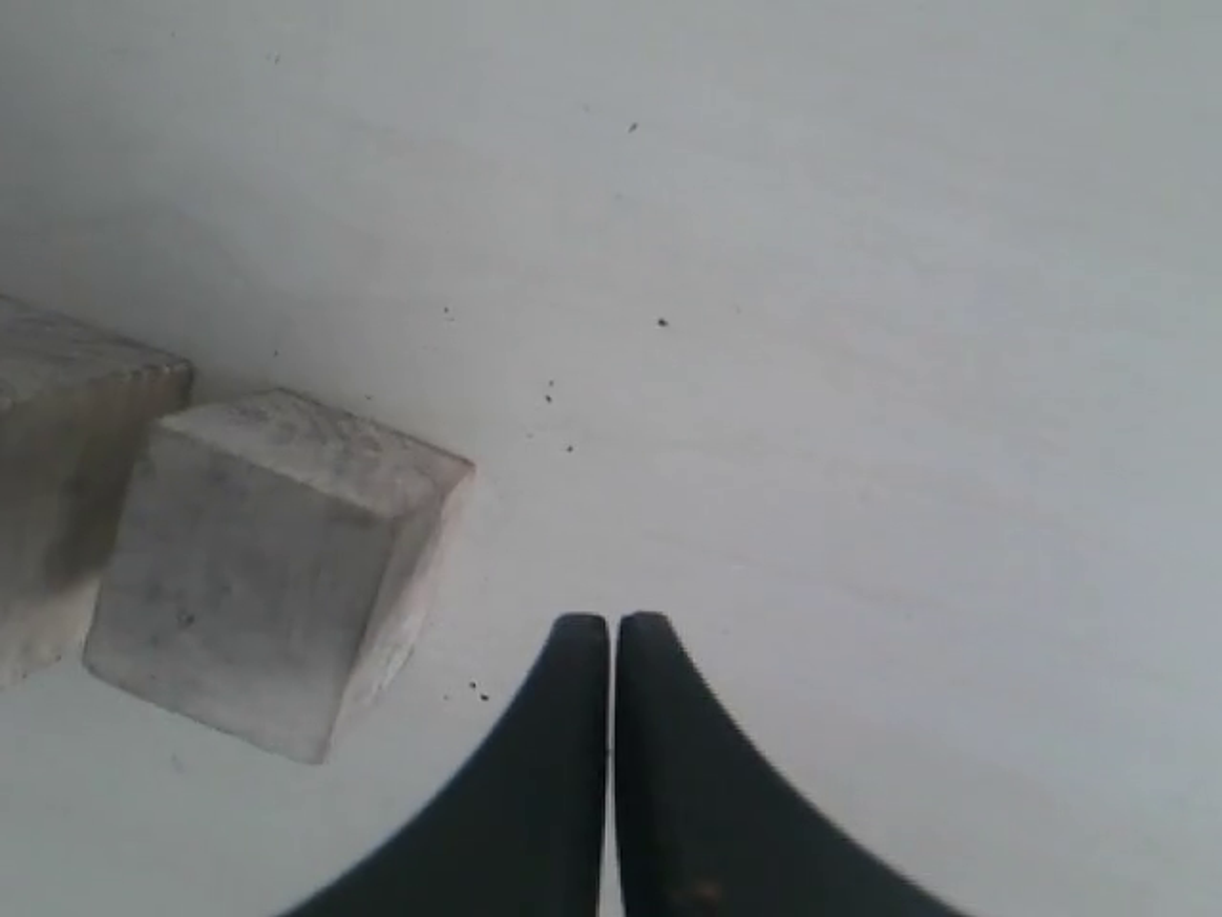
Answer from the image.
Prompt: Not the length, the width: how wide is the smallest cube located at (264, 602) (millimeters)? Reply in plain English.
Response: The smallest cube located at (264, 602) is roughly 53 millimeters across.

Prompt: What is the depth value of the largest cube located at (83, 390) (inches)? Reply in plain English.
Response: Measured from the camera, the largest cube located at (83, 390) is 5.7 inches away.

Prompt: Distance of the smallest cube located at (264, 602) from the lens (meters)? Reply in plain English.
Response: Measured from the camera, the smallest cube located at (264, 602) is 0.132 meters away.

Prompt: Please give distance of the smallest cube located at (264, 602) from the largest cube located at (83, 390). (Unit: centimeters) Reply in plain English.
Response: The real-world distance between the smallest cube located at (264, 602) and the largest cube located at (83, 390) is approximately 4.6 centimeters.

